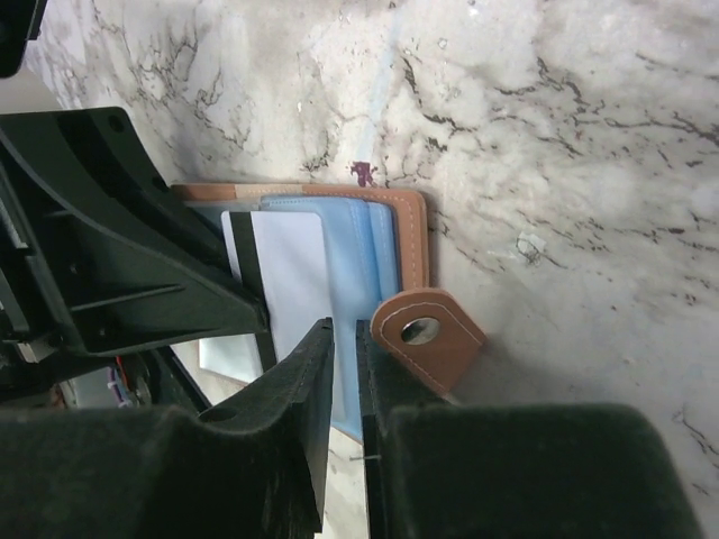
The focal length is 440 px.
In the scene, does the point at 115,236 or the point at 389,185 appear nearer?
the point at 389,185

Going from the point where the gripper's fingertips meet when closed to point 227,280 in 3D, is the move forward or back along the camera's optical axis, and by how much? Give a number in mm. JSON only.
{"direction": "forward", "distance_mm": 32}

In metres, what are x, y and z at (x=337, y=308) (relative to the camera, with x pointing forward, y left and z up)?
(0.158, 0.009, -0.013)

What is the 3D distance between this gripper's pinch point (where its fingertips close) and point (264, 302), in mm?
51

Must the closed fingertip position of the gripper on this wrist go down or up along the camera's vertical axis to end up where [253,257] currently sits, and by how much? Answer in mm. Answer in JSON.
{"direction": "up", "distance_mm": 26}

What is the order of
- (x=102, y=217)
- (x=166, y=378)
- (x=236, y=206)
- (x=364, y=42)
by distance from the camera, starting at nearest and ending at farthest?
(x=364, y=42), (x=102, y=217), (x=236, y=206), (x=166, y=378)

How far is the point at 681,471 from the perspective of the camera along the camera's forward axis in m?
0.097

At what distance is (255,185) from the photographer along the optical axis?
0.612ft

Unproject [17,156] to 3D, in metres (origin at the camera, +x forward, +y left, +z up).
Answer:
(0.155, 0.123, 0.041)

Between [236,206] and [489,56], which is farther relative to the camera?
[236,206]

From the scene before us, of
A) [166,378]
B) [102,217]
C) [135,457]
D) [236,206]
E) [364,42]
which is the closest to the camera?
[135,457]

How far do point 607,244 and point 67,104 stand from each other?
1.492 ft

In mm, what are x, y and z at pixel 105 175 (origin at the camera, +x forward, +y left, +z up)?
(191, 113, 42)

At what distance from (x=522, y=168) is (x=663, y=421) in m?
0.066

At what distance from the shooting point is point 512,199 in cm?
11.1

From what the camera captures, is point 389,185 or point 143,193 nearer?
point 389,185

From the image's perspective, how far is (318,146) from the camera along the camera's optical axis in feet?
0.521

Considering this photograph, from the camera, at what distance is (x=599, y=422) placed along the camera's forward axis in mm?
32

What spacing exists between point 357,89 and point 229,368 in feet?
0.504

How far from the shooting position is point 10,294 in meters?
0.172

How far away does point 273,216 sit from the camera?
167 mm

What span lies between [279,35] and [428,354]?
0.412 feet

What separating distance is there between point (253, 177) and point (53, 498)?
0.178 meters

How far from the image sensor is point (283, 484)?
0.066 meters

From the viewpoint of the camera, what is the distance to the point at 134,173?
0.192 metres

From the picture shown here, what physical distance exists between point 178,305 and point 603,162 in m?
0.162

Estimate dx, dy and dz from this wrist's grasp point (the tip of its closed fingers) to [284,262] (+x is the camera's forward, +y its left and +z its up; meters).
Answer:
(0.021, 0.024, 0.024)
